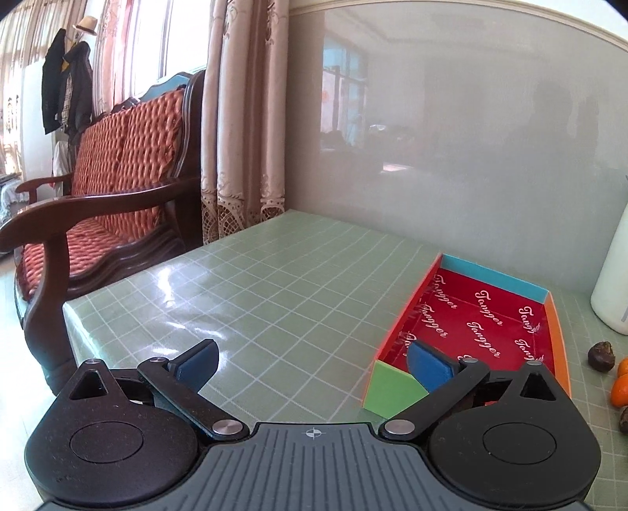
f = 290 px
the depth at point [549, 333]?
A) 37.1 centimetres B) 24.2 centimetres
B)
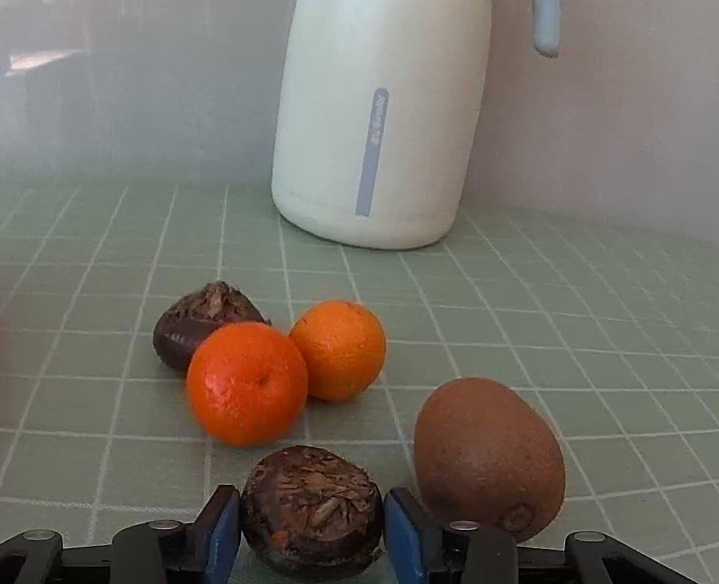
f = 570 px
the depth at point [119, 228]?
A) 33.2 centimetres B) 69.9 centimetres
A)
